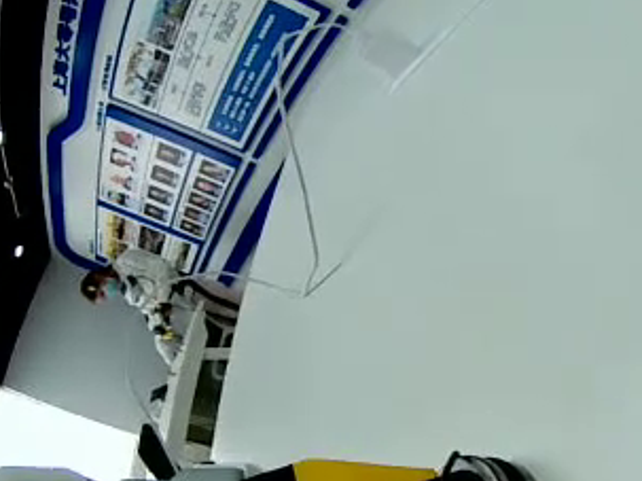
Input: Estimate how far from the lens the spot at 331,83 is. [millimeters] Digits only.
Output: 981
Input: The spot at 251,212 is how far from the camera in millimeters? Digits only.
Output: 3437
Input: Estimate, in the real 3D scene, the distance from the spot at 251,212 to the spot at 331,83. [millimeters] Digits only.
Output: 2521
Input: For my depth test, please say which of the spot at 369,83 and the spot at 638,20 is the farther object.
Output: spot at 369,83
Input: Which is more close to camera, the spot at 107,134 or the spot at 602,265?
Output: spot at 602,265
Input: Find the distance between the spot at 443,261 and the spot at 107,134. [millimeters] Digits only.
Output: 3247
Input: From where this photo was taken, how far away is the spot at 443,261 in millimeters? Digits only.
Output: 234
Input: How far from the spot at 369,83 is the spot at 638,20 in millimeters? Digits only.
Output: 469
